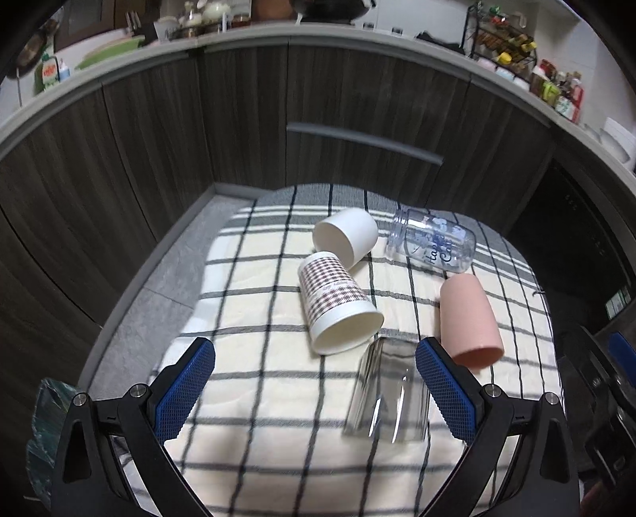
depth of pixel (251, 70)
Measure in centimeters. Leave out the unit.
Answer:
63.9
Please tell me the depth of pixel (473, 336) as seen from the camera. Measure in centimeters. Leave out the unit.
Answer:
20.1
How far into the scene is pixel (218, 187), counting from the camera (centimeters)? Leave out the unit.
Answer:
112.6
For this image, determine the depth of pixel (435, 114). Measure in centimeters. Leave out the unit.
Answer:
61.8
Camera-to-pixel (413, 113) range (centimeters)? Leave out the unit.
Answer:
64.4
